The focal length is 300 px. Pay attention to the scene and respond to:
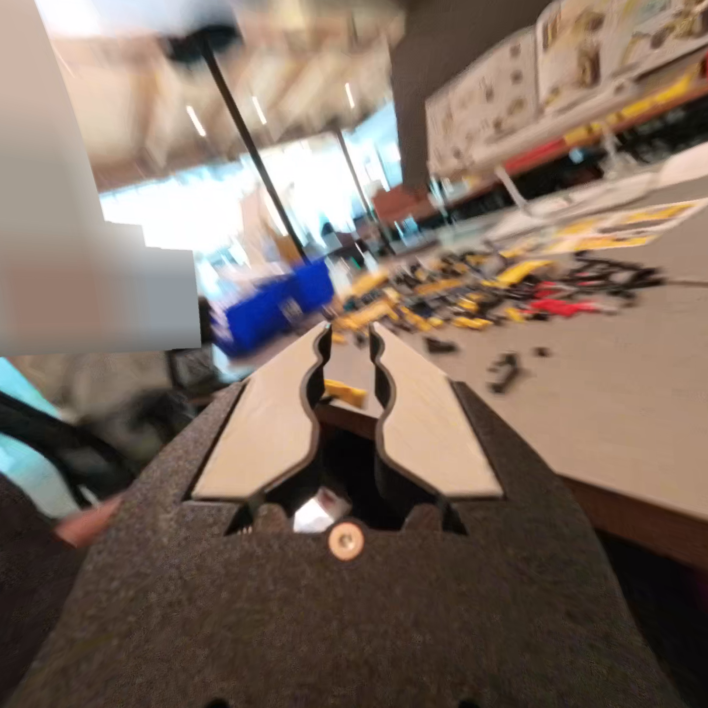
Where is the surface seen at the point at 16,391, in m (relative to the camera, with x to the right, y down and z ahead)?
(-2.094, 0.232, 1.840)

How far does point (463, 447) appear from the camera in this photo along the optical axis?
7.4 cm

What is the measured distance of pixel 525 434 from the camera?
0.538 ft

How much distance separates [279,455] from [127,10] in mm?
4010

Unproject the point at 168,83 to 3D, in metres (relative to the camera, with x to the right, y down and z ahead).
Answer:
(-2.420, -3.537, 3.879)

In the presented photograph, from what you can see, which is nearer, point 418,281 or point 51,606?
point 51,606

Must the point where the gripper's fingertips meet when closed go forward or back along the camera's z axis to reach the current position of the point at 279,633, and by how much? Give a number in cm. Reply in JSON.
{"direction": "back", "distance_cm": 11.1}

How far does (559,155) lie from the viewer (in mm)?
1512

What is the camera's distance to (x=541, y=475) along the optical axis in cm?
6.8

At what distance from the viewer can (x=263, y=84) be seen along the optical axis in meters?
4.798

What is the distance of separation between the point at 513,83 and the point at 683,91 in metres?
1.395

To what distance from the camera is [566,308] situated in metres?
0.250

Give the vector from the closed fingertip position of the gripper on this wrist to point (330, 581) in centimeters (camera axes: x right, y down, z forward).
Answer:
(-0.4, 5.1, -10.5)

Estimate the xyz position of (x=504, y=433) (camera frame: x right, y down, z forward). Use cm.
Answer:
(4.0, 2.1, 7.8)

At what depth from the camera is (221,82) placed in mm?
1625

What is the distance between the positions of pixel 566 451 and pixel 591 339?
0.356ft

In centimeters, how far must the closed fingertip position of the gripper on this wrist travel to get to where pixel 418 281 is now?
34.8

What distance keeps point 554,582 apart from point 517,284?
0.332m

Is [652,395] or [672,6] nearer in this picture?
[652,395]

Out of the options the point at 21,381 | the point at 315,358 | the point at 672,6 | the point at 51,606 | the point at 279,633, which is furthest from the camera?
the point at 21,381

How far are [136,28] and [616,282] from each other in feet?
13.491

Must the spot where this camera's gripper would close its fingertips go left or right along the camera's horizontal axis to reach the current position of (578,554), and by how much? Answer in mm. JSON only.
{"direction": "right", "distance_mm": 41}

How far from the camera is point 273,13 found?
354.7 centimetres

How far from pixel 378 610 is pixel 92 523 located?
412 millimetres

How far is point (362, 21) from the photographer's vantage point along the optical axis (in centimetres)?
433.4

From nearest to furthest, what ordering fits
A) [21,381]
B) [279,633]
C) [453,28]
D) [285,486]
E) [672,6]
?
[279,633]
[285,486]
[672,6]
[453,28]
[21,381]

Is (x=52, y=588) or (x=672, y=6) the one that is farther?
(x=672, y=6)
